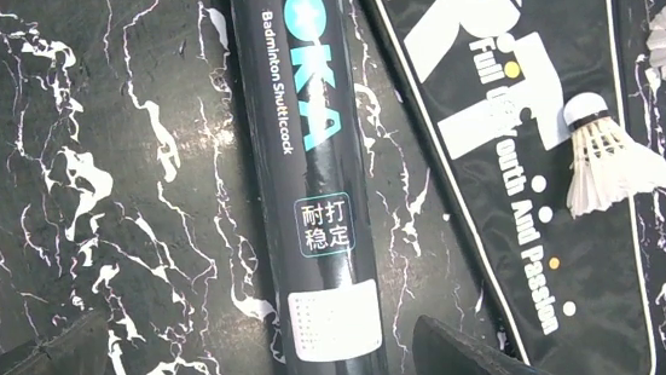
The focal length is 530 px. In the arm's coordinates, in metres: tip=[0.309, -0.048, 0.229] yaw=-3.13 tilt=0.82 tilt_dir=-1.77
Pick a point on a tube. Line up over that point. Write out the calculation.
Tube: at (325, 211)
Spot straight below the gripper: (193, 264)
Offset right in the picture ≈ 0.070 m
Offset up in the picture ≈ 0.036 m
Picture right, in the arm's axes = (cos(yaw), sin(yaw)) = (cos(-3.13), sin(-3.13)) = (-1.000, -0.012)
Picture up, in the arm's axes = (-sin(yaw), cos(yaw)) = (0.012, -1.000)
Move = offset right * picture right + offset up * picture up = 0.070 * (-1.000, -0.012) + 0.036 * (0.012, -1.000) = (-0.070, -0.037) m
Goal = tip + move = (0.309, -0.048) + (-0.070, -0.037) = (0.239, -0.085) m
Length of the move = sqrt((-0.070)^2 + (-0.037)^2) = 0.079 m
Lined up before moving (within 0.02 m)? 0.079 >= 0.02, so no
